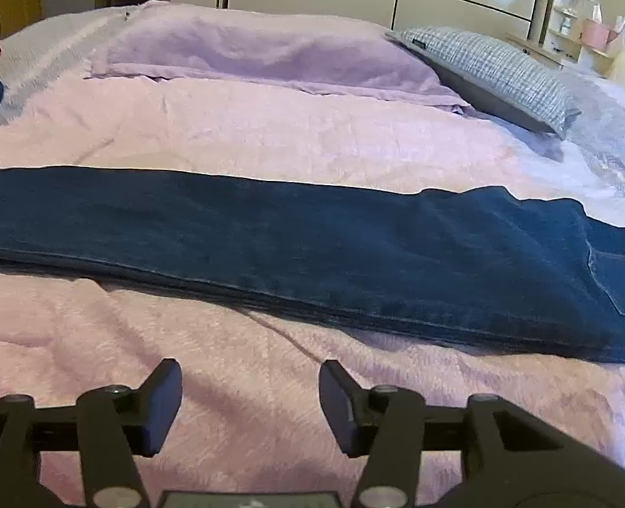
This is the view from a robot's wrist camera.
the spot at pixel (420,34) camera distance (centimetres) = 88
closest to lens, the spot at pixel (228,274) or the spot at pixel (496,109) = spot at pixel (228,274)
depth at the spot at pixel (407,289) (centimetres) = 33
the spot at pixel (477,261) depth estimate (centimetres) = 39
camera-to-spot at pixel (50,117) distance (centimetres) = 58
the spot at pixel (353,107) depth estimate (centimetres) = 77
